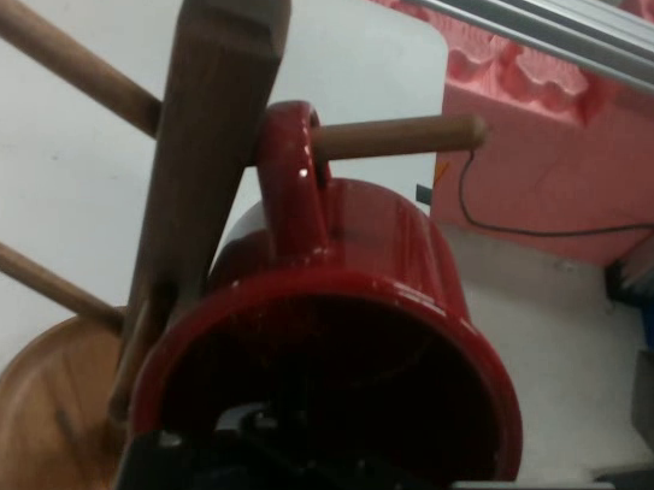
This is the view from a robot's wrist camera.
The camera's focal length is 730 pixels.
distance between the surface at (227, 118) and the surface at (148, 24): 45 cm
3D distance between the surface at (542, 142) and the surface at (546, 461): 52 cm
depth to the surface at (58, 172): 49 cm
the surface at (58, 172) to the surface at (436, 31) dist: 38 cm
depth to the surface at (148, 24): 59 cm
